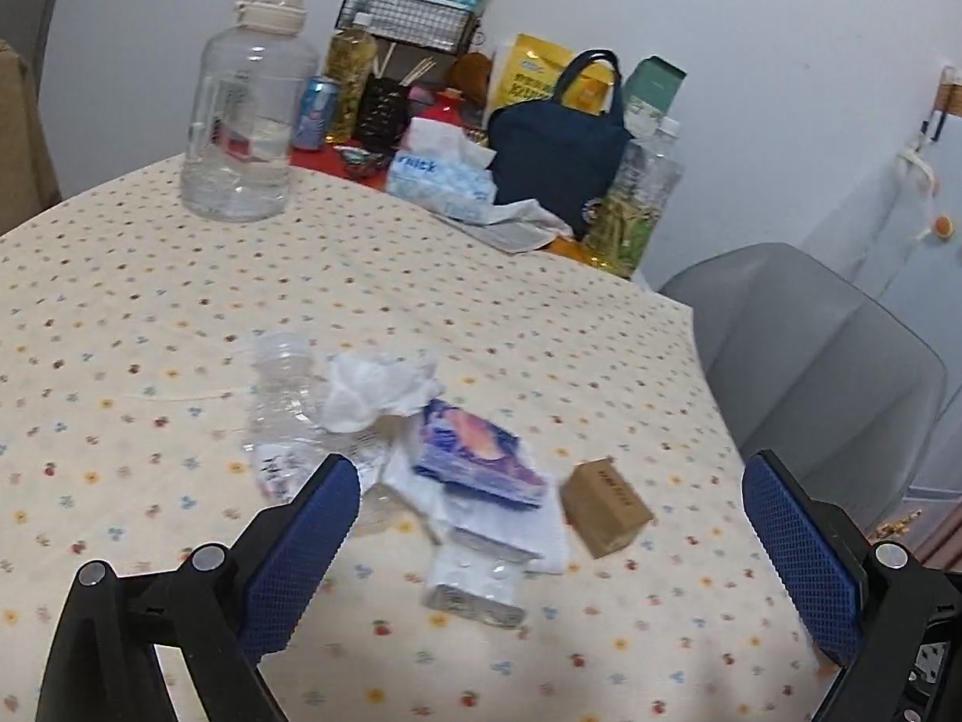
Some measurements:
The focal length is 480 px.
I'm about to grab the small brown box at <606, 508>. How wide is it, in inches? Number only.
1.6
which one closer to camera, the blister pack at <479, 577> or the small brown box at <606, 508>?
blister pack
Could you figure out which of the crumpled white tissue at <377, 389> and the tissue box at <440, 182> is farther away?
tissue box
